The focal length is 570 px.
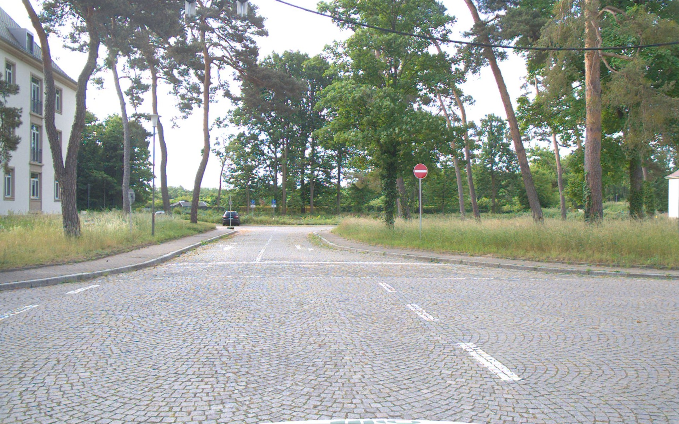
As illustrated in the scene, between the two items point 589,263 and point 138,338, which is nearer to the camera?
point 138,338

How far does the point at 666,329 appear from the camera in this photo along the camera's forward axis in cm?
754

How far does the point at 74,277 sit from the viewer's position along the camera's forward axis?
13.5 metres

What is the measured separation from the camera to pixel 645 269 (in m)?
16.0

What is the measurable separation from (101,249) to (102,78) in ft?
104

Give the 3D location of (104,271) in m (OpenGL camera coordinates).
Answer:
(-6.18, -1.53, -14.64)

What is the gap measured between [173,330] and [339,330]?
2.11m

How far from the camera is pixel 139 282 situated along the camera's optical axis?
12512 millimetres

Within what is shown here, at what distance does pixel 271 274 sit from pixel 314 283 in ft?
7.01

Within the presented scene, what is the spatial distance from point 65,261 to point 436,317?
1165 cm

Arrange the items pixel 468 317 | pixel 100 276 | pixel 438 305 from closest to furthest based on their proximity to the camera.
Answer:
pixel 468 317 < pixel 438 305 < pixel 100 276

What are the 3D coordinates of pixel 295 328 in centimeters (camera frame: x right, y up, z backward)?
(-65, -149, -747)

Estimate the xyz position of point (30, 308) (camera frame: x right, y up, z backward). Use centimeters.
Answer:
(-487, -148, -885)

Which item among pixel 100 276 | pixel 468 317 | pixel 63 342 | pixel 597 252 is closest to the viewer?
pixel 63 342

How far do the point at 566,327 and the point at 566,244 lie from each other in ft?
38.4

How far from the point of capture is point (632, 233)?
1770cm

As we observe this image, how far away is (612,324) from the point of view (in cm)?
790

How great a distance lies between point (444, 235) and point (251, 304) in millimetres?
13928

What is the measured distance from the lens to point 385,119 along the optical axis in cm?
2636

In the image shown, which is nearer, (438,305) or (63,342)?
(63,342)

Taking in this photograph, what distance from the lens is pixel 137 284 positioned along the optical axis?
11966mm

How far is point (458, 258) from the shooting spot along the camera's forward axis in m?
19.0
